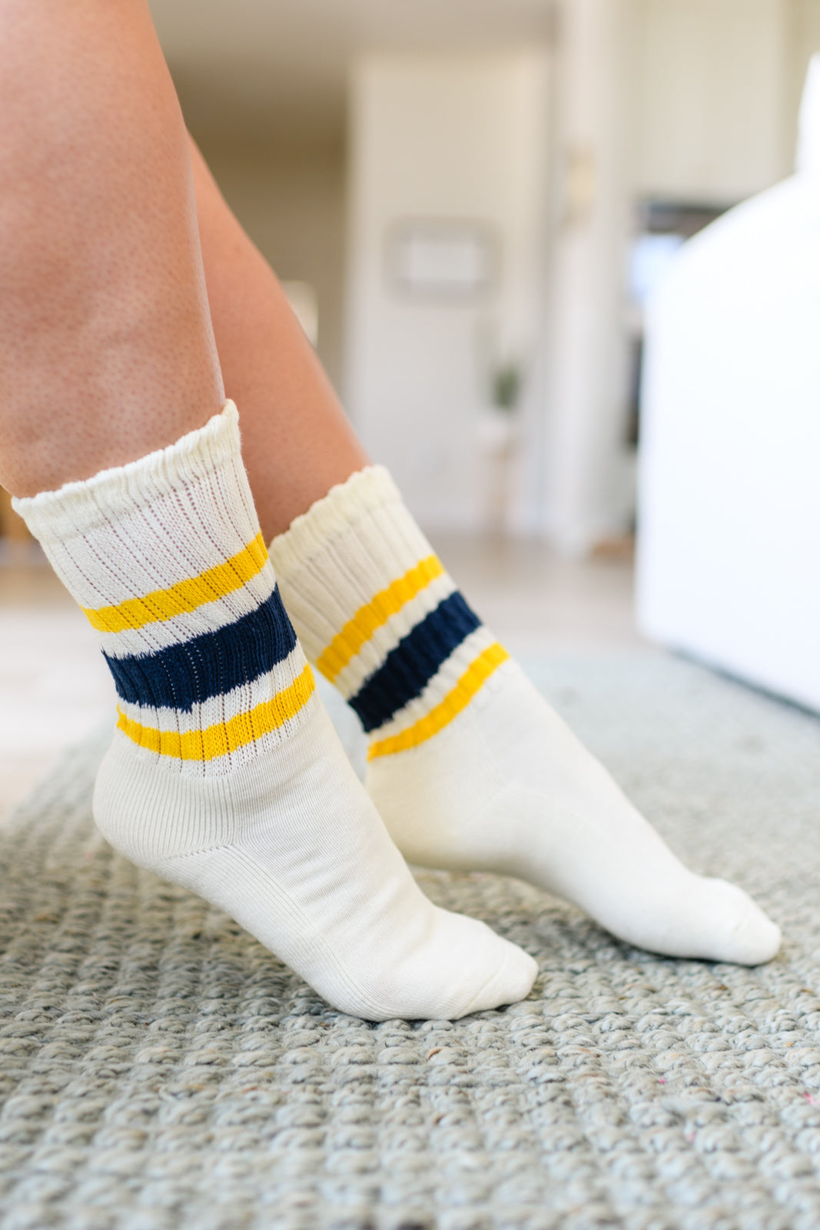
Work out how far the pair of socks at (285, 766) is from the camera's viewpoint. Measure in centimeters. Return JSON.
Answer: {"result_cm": 78.4}
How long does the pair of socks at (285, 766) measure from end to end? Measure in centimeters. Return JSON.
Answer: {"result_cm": 42.0}
